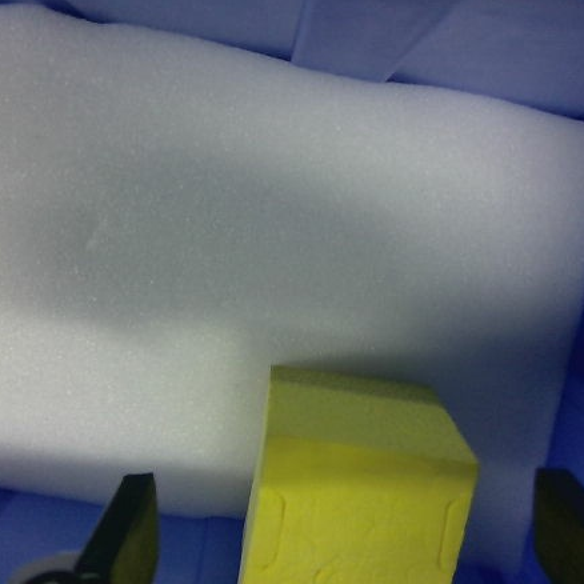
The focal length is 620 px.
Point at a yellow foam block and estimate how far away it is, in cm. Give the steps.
Pixel: (364, 484)
Opposite edges: (257, 474), (470, 501)
Apparent size = sqrt((470 - 257)^2 + (501 - 474)^2) = 215 px
Actual size ≈ 6.1 cm
Depth = focal length * actual size / apparent size = 620 * 6.1 / 215 = 17.6 cm
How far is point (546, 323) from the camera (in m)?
0.227
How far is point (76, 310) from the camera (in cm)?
22.1
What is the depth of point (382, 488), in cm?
17.5
